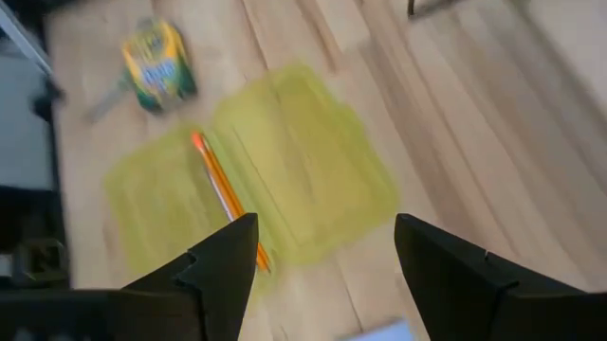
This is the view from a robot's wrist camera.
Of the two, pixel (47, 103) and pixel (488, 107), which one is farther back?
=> Pixel (47, 103)
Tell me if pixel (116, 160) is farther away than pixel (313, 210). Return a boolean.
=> True
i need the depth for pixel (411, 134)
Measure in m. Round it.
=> Approx. 0.35 meters
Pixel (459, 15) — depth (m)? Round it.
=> Approx. 0.37 meters
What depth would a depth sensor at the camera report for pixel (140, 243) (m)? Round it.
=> Approx. 0.38 meters
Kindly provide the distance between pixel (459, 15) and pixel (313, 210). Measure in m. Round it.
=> Approx. 0.30 meters
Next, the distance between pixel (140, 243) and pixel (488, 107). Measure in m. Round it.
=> Approx. 0.44 meters
